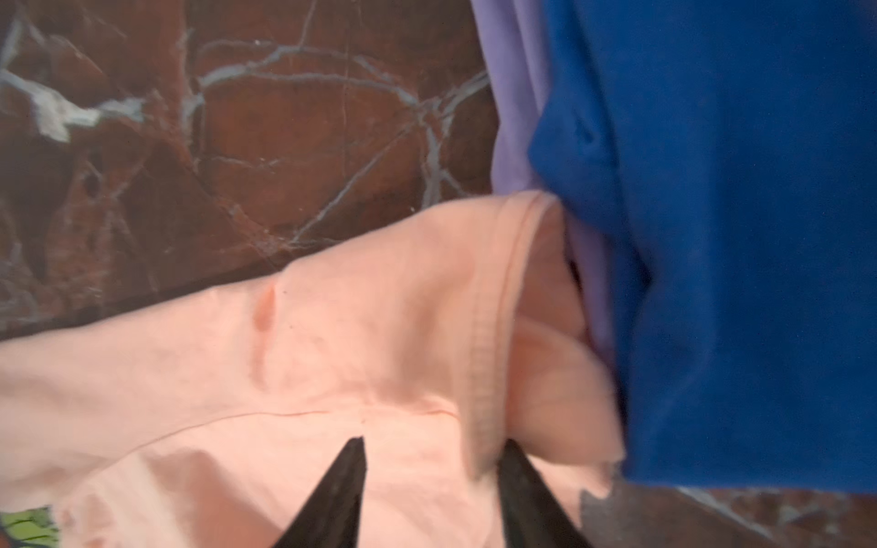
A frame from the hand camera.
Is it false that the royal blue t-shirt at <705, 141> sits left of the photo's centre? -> yes
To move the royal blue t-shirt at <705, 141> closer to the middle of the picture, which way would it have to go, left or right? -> left
